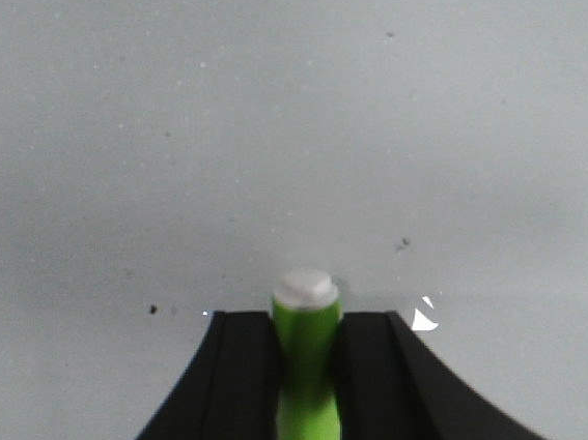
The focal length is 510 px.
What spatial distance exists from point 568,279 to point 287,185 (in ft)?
0.24

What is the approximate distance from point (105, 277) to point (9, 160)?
35 mm

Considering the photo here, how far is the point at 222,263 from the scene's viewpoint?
5.03 inches

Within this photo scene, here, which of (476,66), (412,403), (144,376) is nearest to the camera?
(412,403)

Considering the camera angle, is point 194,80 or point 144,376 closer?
point 194,80

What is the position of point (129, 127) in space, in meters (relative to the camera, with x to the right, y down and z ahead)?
(-0.038, -0.021, 0.119)

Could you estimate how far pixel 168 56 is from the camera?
115 millimetres

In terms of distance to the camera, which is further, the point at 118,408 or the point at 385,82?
the point at 118,408

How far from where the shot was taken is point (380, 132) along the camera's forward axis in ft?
0.39

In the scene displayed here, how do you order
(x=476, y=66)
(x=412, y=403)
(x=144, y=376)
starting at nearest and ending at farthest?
(x=412, y=403) < (x=476, y=66) < (x=144, y=376)

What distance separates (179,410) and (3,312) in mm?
75

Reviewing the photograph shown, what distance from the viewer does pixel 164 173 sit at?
12.2cm

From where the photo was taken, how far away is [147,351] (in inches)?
5.29

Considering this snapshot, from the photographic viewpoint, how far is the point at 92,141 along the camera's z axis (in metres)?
0.12

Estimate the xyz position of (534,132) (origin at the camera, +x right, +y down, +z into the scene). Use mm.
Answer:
(56, -20, 118)

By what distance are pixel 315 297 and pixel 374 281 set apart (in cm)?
2.4

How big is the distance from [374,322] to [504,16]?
7.2cm

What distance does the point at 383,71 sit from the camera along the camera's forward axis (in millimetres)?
115

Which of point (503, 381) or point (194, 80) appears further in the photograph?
point (503, 381)

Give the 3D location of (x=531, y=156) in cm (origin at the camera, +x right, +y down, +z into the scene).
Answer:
(5.6, -1.5, 12.0)

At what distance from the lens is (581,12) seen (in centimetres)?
11.1

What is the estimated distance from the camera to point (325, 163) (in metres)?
0.12

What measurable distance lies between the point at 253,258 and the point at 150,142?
3.7 centimetres
